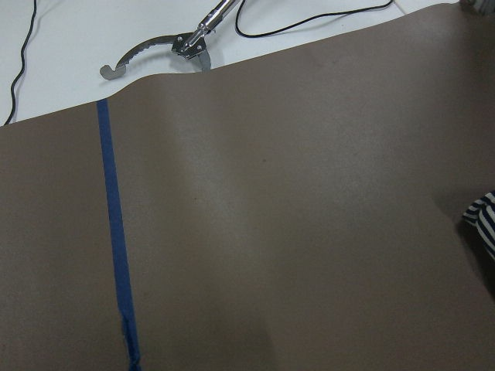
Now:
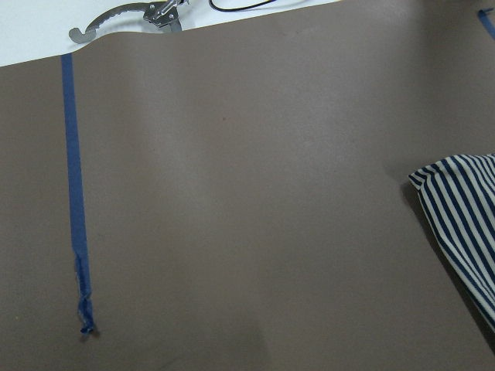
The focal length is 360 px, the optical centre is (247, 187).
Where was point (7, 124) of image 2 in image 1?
[48, 177]
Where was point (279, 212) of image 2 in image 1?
[330, 262]
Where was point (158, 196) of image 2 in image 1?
[202, 249]
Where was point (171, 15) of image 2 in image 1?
[199, 46]
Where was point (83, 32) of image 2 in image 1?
[113, 68]
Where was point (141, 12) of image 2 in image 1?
[169, 45]
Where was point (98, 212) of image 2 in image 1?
[142, 267]
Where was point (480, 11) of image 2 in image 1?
out of view
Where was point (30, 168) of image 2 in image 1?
[72, 223]
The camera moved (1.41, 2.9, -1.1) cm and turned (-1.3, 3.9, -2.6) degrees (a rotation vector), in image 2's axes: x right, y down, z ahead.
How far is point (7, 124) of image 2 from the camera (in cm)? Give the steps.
Same point in image 1: (48, 177)
Lens distortion: small
Corrected for the turn = (48, 177) rotated by (1.3, -3.9, 2.6) degrees = (15, 158)
Disparity in y = 158 - 124 = 34 px
Pixels from centre = 158 - 187 = -29 px
Depth = (focal length × move down - pixels from centre × move ahead) / disparity = (360 × 2.9 - (-29) × (-1.1)) / 34 = (1044 - 31.9) / 34 = 1012.1 / 34 = 29.8 cm
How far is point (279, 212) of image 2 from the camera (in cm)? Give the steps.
Same point in image 1: (330, 262)
Lens distortion: small
Corrected for the turn = (330, 262) rotated by (1.3, -3.9, 2.6) degrees = (301, 256)
Disparity in y = 256 - 212 = 44 px
Pixels from centre = 256 - 187 = 69 px
Depth = (focal length × move down - pixels from centre × move ahead) / disparity = (360 × 2.9 - 69 × (-1.1)) / 44 = (1044 - (-75.9)) / 44 = 1119.9 / 44 = 25.5 cm
